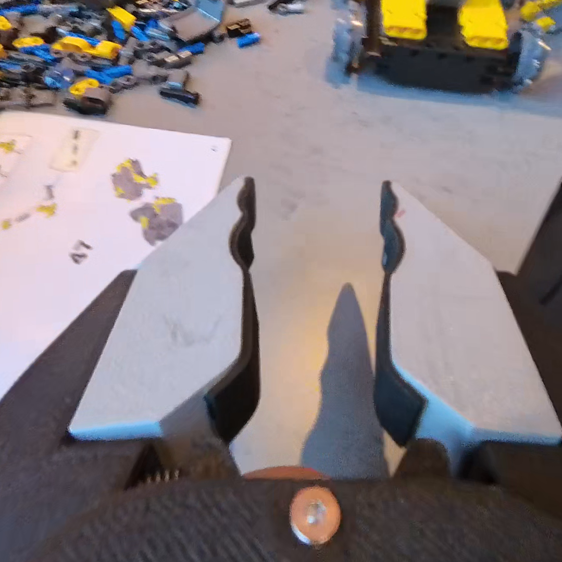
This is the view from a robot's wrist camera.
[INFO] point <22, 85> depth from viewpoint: 24 centimeters
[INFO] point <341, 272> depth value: 20 centimeters
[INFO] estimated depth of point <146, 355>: 8 centimeters
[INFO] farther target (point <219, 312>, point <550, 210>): point <550, 210>
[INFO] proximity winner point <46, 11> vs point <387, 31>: point <387, 31>
